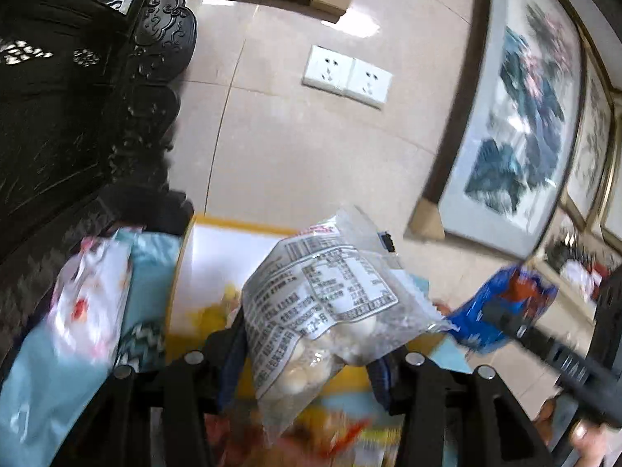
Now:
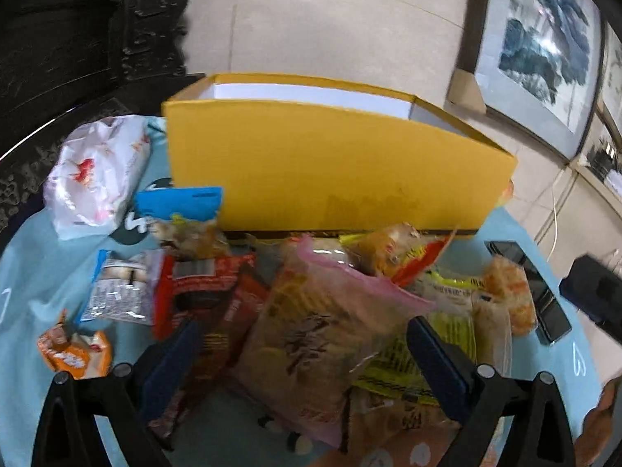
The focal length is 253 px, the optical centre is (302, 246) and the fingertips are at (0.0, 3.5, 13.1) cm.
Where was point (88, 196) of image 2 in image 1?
[85, 335]
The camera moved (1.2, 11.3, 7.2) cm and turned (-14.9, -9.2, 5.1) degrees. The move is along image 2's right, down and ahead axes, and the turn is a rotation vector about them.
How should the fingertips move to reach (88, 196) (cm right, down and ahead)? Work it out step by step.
Same point in image 1: (85, 335)
Lens distortion: too large to triangulate
Estimated depth ≈ 18.2 cm
Right of the camera ≈ -21.5 cm
Down from the camera ≈ -5.0 cm
From the fingertips = (right, down, depth) - fingertips = (-21.5, -5.0, 18.2) - (0.0, 3.5, 13.1) = (-21.5, -8.5, 5.1) cm
Between the fingers? no
